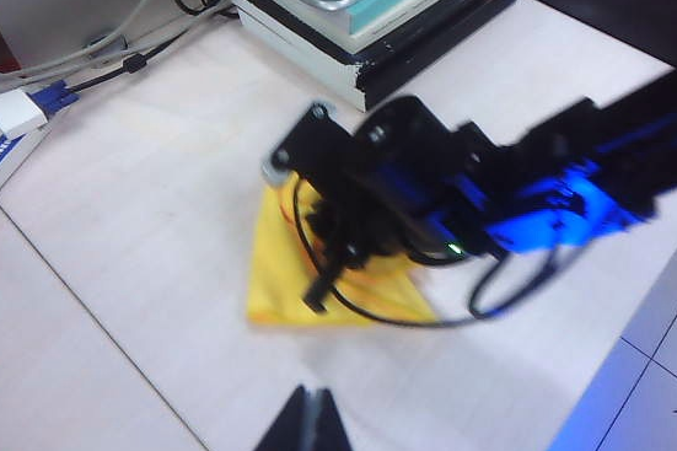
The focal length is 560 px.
I need to move sideways to line up with the rag at x=285, y=289, and the move is 6.0 centimetres left.
The along-axis distance from the fingertips to the rag at x=285, y=289 works out to 29.1 centimetres.
